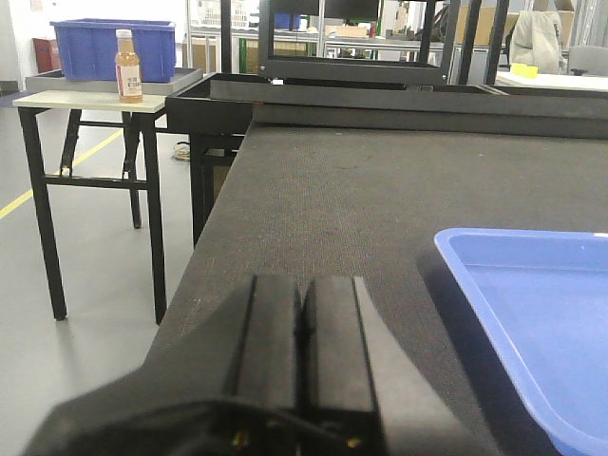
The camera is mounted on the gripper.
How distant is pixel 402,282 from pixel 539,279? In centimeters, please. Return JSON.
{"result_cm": 12.6}
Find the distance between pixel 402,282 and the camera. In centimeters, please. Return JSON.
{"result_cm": 41.2}
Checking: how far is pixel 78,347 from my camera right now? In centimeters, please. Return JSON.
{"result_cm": 127.3}
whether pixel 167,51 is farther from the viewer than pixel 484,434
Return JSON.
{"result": true}
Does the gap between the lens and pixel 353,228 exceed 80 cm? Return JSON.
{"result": false}
